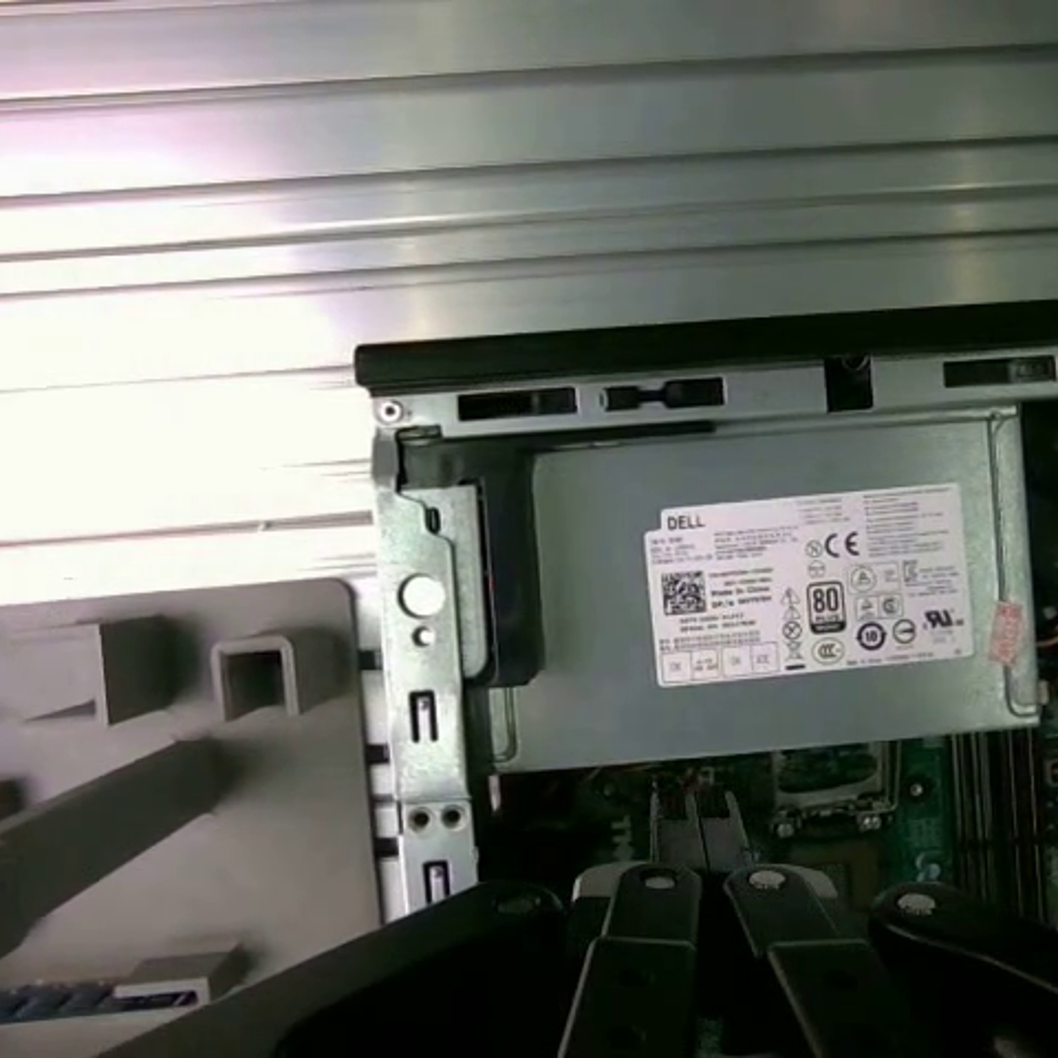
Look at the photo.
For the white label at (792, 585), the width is 0.043 m.
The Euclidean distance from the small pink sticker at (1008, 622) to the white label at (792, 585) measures 0.054 m.
